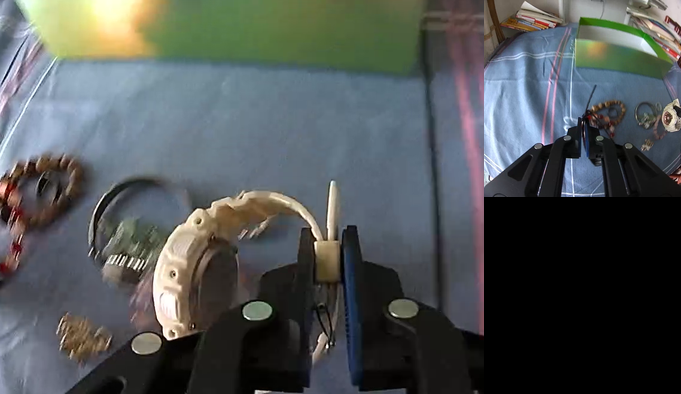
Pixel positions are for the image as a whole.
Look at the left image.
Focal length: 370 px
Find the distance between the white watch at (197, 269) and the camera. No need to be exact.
That's 107 millimeters.
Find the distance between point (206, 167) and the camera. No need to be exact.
That's 187 millimeters.
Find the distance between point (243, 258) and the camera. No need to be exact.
That's 162 millimeters.
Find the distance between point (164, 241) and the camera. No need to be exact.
That's 171 millimeters.
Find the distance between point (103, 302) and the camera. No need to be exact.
That's 168 millimeters.
